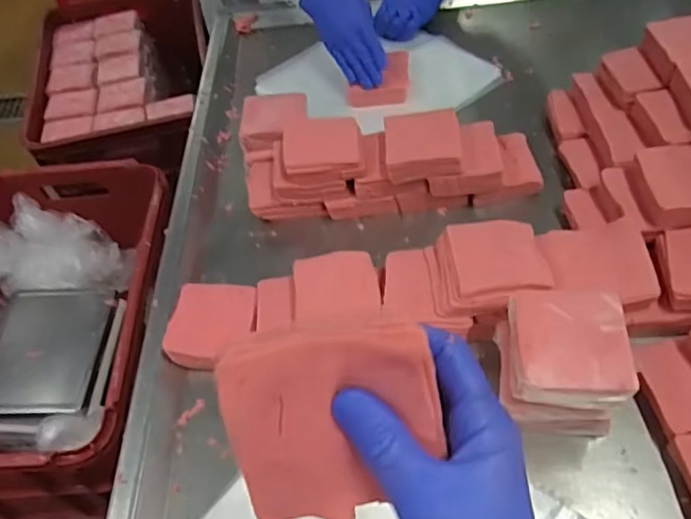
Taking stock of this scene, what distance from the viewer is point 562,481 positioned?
0.550m

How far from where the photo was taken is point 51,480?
773 millimetres

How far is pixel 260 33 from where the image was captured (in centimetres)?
108.8

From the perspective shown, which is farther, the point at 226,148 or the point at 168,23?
the point at 168,23

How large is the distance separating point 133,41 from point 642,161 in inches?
43.17

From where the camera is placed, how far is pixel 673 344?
58.4cm

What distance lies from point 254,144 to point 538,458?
21.04 inches

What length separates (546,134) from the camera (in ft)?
2.763

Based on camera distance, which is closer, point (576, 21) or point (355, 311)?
point (355, 311)

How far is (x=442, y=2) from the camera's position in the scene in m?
1.074

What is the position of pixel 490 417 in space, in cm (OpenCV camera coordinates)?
(6.3, 6.9, 25.9)

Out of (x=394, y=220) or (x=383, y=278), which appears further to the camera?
(x=394, y=220)

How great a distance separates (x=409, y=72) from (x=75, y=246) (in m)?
0.662

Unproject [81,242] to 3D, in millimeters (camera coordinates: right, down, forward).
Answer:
(-478, -31, 1077)

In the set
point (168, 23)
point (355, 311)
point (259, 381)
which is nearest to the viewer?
point (259, 381)

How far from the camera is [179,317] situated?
0.660 meters

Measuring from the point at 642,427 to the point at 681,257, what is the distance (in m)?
0.178

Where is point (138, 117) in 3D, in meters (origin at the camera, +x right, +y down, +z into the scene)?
(-0.402, -0.276, 1.157)

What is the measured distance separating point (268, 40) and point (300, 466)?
37.61 inches

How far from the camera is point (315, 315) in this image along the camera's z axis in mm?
632

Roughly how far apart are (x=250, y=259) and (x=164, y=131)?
0.519 meters

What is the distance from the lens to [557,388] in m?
0.486

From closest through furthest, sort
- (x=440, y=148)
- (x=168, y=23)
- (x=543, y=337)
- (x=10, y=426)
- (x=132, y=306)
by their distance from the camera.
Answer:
(x=543, y=337)
(x=440, y=148)
(x=132, y=306)
(x=10, y=426)
(x=168, y=23)
